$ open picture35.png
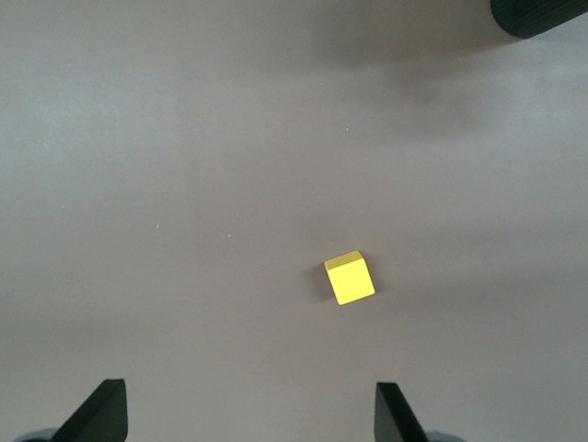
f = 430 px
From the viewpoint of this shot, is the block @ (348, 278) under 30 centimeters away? No.
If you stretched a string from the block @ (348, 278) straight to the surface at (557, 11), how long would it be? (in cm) 36.1
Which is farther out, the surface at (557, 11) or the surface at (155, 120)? surface at (155, 120)
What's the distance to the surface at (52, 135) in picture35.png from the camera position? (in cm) 55.1
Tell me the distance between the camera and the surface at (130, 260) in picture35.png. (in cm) 57.8
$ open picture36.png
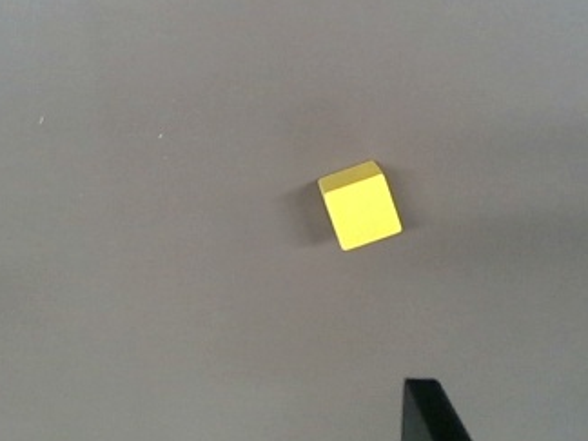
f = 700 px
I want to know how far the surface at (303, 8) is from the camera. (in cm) 54.2
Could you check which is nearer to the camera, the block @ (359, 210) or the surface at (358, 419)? block @ (359, 210)
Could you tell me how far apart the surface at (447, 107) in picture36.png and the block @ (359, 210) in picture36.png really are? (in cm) 11.3
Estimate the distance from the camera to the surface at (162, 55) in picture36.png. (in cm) 54.7
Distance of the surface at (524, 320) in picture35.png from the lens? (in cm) 59.7
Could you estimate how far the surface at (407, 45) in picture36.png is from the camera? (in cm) 55.5
